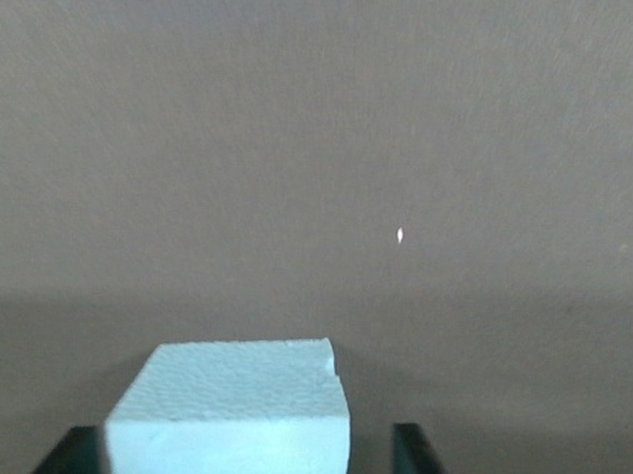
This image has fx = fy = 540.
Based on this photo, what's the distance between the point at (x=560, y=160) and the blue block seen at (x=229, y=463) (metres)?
0.132 metres.
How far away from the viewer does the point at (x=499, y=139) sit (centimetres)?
16.9 centimetres.
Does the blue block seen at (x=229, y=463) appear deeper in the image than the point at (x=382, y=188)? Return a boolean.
False
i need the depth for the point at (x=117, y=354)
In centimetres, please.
17.5 centimetres.
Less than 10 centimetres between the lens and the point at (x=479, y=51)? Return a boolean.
False
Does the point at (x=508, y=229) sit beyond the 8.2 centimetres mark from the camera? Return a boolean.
True
